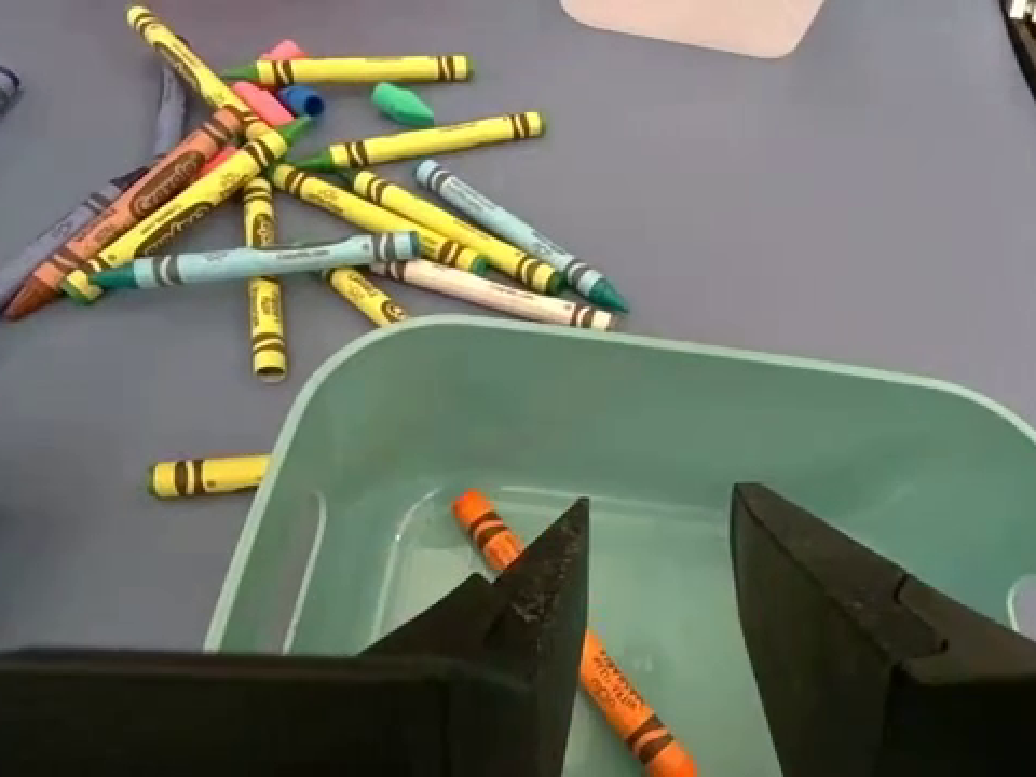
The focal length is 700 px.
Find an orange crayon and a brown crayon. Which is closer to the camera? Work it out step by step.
Orange crayon: pixel (626, 719), depth: about 15.1 cm
Brown crayon: pixel (180, 162), depth: about 21.8 cm
Comparison: 15.1 < 21.8
Answer: orange crayon
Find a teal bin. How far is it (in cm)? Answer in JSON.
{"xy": [540, 413], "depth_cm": 16.1}
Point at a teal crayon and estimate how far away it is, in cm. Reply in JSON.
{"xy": [434, 175], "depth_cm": 23.8}
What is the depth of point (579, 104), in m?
0.280
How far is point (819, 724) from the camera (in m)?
0.071
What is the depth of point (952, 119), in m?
0.308
